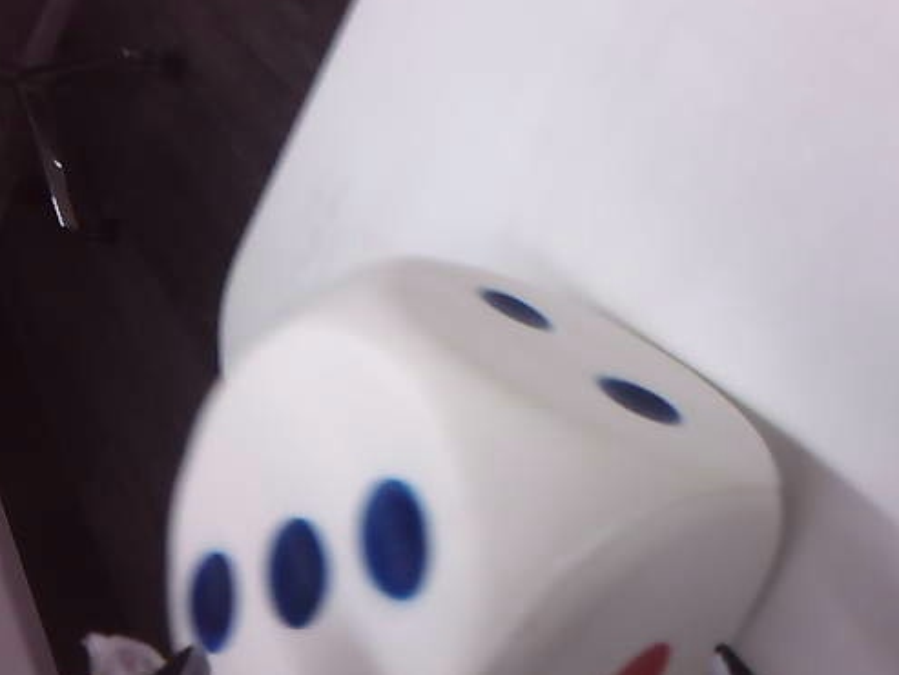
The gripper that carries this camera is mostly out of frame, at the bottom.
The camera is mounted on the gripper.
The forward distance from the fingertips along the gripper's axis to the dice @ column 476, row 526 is 1.2 cm.
